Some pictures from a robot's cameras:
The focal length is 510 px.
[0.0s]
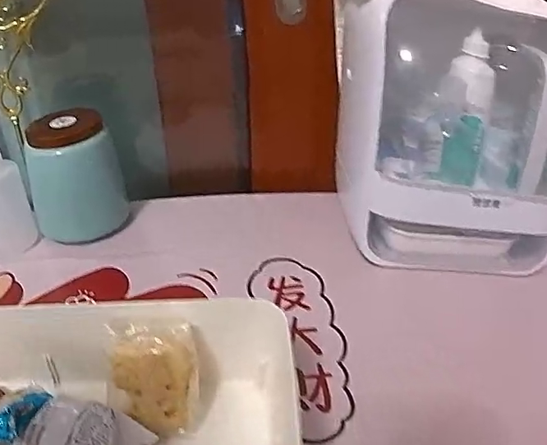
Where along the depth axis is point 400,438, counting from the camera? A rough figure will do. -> It's roughly 359 millimetres from the lens.
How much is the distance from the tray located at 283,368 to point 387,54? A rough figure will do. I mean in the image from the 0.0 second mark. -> It comes to 272 millimetres.
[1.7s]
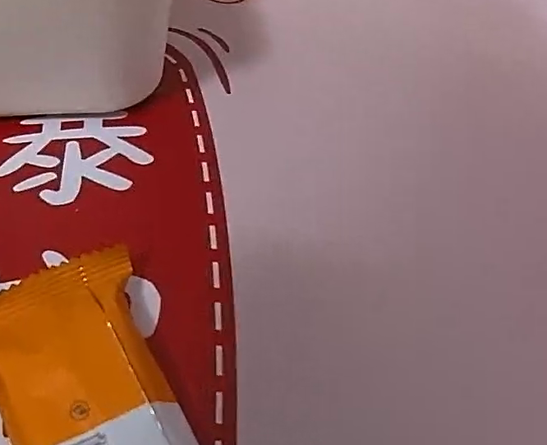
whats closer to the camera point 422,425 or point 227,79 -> Point 422,425 is closer.
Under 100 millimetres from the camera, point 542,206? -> No.
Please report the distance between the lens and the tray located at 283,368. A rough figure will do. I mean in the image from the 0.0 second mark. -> About 324 millimetres from the camera.
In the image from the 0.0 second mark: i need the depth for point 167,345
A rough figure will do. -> Approximately 333 millimetres.
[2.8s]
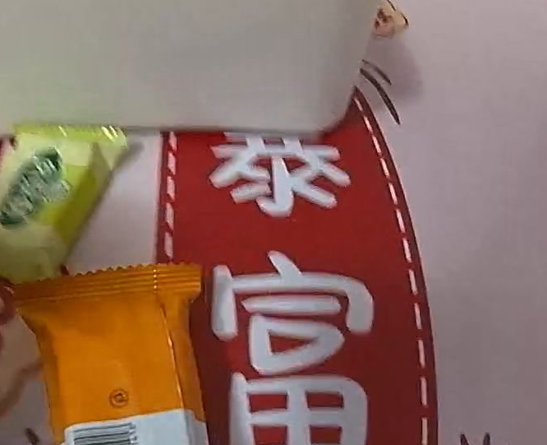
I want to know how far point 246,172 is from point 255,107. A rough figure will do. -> Just about 26 millimetres.
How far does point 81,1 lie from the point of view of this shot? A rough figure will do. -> Point 81,1 sits about 145 millimetres away.
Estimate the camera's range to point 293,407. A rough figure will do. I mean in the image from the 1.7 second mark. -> Roughly 130 millimetres from the viewpoint.
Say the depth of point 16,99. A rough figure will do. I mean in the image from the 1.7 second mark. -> Approximately 157 millimetres.
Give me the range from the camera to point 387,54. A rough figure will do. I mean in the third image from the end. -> Roughly 409 millimetres.
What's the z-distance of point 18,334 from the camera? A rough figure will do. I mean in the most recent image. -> The camera is 148 millimetres from point 18,334.
